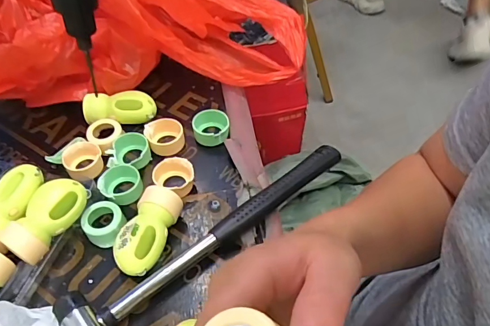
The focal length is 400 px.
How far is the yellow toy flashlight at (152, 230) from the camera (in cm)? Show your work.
Opposite edges: (168, 188), (124, 274)
True size ≈ 7.4 cm
Size in the image = √((168 - 124)² + (274 - 188)²) = 97 px
Depth = focal length × true size / size in the image = 400 × 7.4 / 97 = 30.5 cm
